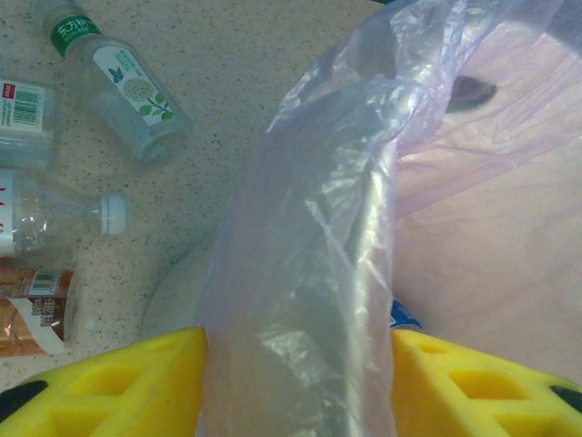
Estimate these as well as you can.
Is the fingertip distance to the pink liner at pixel (309, 228) shorter than 2.3 cm?
1. No
2. Yes
1. No

